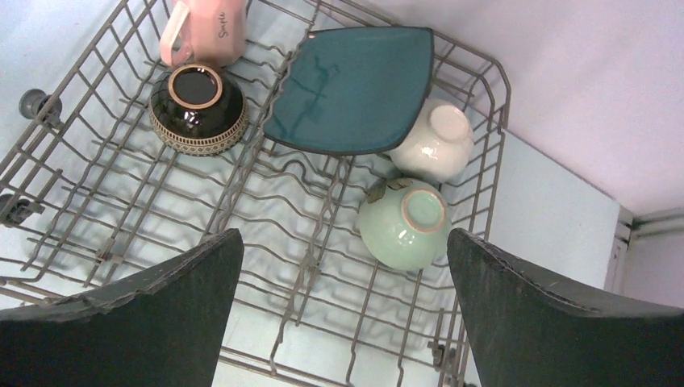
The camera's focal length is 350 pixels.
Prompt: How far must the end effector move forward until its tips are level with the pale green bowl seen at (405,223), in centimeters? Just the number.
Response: 13.8

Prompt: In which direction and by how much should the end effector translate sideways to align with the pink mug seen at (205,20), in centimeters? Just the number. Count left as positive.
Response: 15.2

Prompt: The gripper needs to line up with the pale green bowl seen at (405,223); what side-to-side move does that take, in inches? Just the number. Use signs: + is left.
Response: -2.7

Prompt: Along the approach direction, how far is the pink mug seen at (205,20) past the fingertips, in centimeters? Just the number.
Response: 30.5

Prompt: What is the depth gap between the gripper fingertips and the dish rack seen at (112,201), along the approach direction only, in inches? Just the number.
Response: 6.0

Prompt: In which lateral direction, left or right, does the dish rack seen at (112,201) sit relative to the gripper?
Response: left

